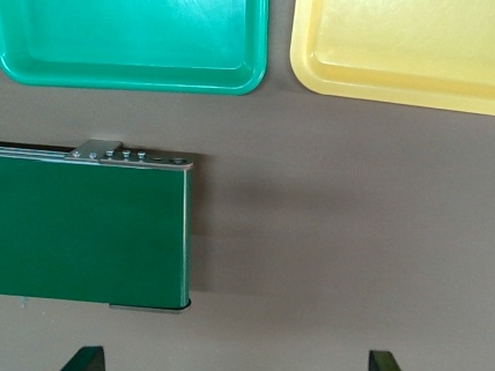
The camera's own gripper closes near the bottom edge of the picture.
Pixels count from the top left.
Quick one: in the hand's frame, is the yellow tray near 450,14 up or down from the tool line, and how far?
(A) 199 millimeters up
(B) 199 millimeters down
A
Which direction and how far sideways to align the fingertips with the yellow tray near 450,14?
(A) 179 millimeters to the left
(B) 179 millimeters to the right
B
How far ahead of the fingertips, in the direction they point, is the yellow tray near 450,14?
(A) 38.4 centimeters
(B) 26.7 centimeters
B
